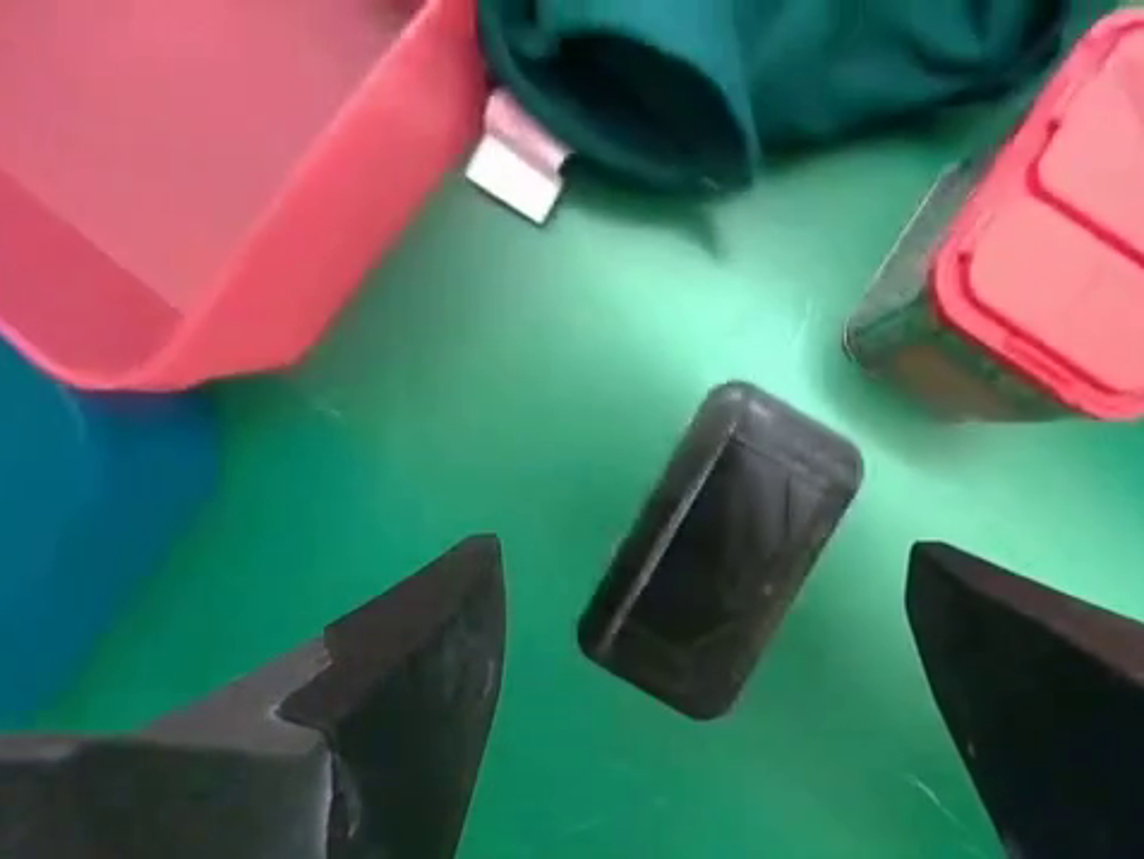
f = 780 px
(1) For the dark rectangular spice container seen at (720, 550), is its width over 70 mm?
Options: No | Yes
Solution: No
(2) The length of the dark rectangular spice container seen at (720, 550) is what?
Options: 58 mm | 32 mm
Solution: 58 mm
(3) Measure how far the dark rectangular spice container seen at (720, 550) and the red-lidded container seen at (1111, 205) are from each other.
Options: 92 mm | 44 mm
Solution: 92 mm
